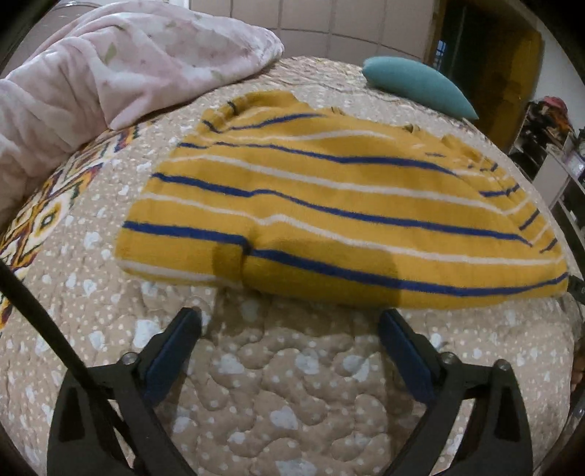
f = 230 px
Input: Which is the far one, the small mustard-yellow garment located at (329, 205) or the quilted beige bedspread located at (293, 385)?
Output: the small mustard-yellow garment
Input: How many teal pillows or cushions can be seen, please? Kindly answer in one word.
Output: One
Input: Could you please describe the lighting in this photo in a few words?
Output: Fairly soft indoor light
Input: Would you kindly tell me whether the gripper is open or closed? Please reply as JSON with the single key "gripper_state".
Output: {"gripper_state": "open"}
